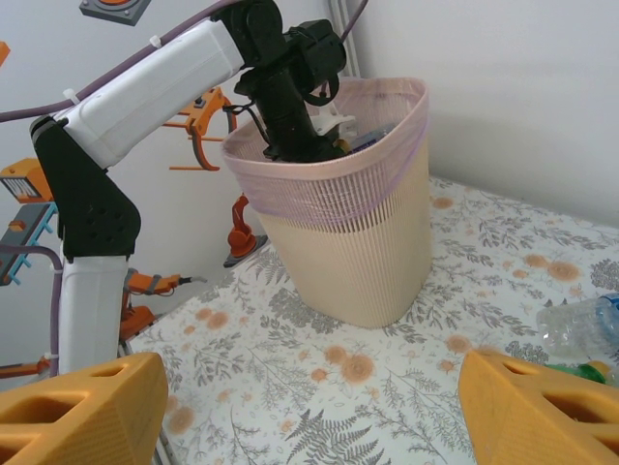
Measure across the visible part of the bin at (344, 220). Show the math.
Physical span ≈ 24.3 cm
Opposite edges: (252, 205), (429, 202)
Span in pixels = √((429 - 252)² + (205 - 202)²) = 177 px
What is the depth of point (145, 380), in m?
0.08
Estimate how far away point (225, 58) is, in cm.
37.4
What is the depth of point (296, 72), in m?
0.44
